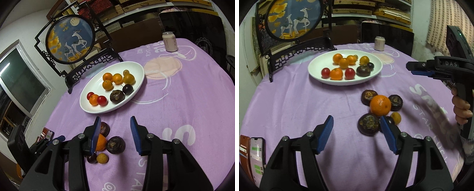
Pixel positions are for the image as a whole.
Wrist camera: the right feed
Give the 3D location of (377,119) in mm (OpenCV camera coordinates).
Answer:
(38, 48, 158)

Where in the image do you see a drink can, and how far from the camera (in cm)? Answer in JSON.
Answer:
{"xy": [379, 43], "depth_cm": 48.0}

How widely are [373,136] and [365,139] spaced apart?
1.6 centimetres

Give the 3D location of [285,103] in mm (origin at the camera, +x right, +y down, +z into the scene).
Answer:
(-194, 29, 187)

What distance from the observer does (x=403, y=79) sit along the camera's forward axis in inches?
11.37

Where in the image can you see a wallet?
[244, 154]

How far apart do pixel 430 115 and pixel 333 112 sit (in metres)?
0.248

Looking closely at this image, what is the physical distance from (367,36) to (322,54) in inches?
36.46

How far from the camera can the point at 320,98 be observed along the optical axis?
20.8 centimetres

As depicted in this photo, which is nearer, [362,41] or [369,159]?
[369,159]

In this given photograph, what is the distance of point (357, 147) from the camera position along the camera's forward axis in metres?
0.133

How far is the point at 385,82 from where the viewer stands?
0.268 m

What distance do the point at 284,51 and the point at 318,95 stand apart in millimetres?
339

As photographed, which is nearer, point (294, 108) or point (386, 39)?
point (294, 108)

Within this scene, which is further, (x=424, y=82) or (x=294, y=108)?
(x=424, y=82)

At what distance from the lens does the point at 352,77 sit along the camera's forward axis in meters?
0.249

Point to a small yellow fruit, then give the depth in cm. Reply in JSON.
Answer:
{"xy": [396, 118], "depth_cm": 15.8}

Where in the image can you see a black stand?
(293, 19)

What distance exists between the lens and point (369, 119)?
0.505ft

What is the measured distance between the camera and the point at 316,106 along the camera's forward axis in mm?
190

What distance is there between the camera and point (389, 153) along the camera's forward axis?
12.2 cm

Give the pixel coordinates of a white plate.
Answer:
(315, 73)
